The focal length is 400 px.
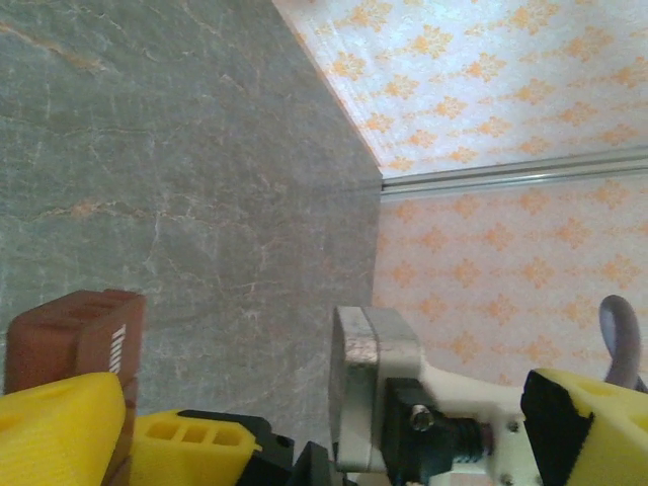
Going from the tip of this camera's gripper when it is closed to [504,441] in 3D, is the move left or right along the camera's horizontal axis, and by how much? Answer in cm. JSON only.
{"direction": "right", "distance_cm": 4.5}

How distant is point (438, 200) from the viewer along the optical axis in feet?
2.794

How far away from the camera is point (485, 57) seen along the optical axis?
0.557 m

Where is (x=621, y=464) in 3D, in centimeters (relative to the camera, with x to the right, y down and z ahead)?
(5.2, 3.8, 6.8)

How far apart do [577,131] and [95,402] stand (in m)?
0.794

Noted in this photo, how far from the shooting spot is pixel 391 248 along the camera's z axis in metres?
0.863

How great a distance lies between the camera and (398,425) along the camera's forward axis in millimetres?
98

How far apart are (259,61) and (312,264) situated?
0.863 ft

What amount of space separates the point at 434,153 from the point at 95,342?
770mm

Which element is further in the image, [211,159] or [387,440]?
[211,159]

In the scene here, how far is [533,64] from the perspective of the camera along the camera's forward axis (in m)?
0.556

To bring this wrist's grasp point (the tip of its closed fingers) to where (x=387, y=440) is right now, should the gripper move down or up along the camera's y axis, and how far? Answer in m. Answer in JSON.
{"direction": "down", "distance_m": 0.018}

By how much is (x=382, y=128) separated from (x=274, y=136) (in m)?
0.318

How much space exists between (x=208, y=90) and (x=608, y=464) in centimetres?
39.2

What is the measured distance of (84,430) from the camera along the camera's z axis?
7.5 centimetres

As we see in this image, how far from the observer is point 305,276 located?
53.0 centimetres

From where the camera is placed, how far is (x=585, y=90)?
588 millimetres

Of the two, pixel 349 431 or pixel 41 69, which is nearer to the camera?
pixel 349 431

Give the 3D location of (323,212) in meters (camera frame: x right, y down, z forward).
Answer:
(0.006, -0.047, 0.585)

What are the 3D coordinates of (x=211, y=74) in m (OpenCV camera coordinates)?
(-0.105, -0.164, 0.384)

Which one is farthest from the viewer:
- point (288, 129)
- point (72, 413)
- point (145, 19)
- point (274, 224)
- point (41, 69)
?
point (288, 129)

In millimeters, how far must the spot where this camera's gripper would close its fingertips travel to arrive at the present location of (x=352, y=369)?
17

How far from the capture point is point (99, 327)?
103mm

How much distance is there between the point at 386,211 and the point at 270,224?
487mm

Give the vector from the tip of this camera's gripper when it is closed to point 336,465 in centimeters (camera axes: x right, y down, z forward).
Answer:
(0.4, 2.9, 2.1)

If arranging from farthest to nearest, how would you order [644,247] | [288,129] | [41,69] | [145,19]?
[644,247], [288,129], [145,19], [41,69]
